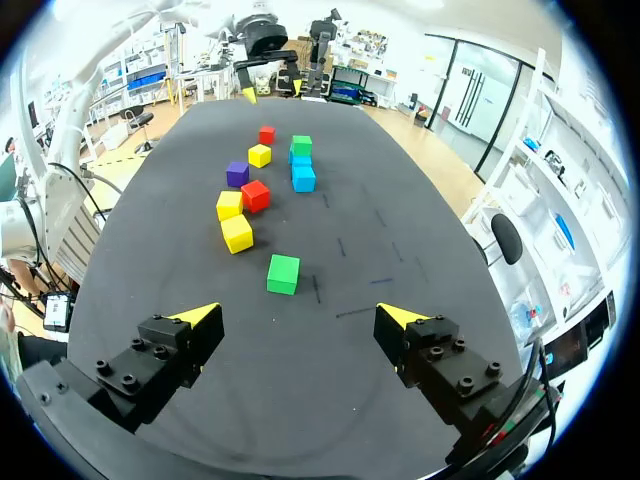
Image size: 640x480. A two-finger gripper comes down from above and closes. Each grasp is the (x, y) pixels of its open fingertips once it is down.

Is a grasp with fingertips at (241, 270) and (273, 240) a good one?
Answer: No

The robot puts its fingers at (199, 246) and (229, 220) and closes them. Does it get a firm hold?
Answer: No

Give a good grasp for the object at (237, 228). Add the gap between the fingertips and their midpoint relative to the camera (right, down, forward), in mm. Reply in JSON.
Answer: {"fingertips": [[218, 246], [256, 232]], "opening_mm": 52, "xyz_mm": [-85, 7, 254]}

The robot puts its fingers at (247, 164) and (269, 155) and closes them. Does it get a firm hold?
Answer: Yes

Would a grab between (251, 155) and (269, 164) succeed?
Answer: Yes

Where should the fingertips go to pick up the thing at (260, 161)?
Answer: [[240, 166], [276, 153]]

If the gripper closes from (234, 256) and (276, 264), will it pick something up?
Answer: No

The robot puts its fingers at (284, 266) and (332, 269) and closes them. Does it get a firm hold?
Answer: No

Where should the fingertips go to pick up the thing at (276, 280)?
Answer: [[260, 274], [306, 283]]

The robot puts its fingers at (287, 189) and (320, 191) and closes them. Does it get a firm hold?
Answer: No

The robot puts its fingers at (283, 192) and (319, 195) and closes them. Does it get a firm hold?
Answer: No

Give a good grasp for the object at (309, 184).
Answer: [[284, 154], [317, 158]]

